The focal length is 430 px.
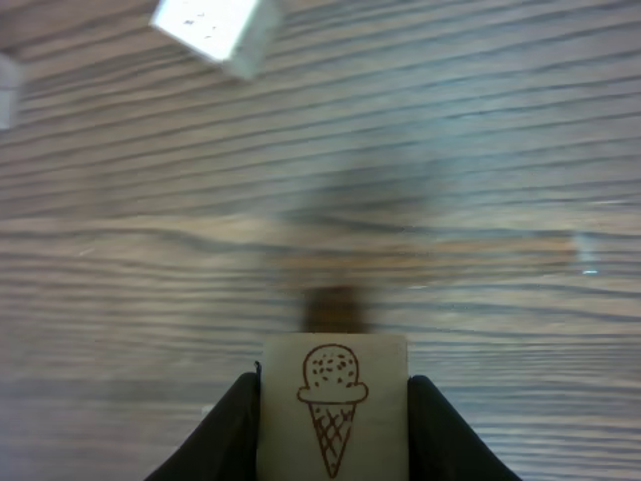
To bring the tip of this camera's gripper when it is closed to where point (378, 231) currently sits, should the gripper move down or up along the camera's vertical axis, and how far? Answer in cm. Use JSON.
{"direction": "up", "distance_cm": 3.8}

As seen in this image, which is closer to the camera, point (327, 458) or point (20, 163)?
point (327, 458)

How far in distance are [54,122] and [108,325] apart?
0.092 metres

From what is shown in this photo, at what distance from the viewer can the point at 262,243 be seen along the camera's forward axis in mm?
184

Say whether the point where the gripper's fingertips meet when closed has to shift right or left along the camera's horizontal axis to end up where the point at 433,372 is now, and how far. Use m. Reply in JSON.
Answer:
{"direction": "right", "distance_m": 0.041}

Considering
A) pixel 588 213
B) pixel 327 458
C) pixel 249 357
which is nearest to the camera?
pixel 327 458

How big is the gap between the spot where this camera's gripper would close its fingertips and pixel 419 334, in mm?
89

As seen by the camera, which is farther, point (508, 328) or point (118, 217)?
point (118, 217)

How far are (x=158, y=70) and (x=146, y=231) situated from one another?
6.9cm

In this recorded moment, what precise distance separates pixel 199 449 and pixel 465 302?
0.435ft

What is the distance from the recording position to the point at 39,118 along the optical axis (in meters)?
0.196

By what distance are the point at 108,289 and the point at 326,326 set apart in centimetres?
9.8

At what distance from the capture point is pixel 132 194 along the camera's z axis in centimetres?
19.2

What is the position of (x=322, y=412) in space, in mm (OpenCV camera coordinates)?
(1, 31, 79)

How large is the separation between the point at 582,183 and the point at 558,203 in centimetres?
1.2

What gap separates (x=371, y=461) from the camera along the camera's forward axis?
0.078 meters

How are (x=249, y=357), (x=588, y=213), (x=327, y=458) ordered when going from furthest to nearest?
(x=249, y=357), (x=588, y=213), (x=327, y=458)

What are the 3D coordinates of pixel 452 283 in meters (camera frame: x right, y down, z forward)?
(0.053, 0.018, 0.173)

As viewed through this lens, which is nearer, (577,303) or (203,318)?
(577,303)

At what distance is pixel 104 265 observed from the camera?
19.6cm

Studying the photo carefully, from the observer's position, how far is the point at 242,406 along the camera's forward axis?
7.8 centimetres

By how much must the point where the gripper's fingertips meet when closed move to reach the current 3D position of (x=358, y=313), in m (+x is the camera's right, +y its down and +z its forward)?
(0.010, -0.004, 0.085)

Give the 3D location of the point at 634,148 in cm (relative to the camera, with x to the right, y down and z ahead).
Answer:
(12.1, -3.5, 15.8)

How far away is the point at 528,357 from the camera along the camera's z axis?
17.0cm

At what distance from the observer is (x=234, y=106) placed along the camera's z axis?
18.2cm

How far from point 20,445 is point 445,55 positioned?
25.6 cm

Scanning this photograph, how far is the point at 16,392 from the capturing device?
0.208 meters
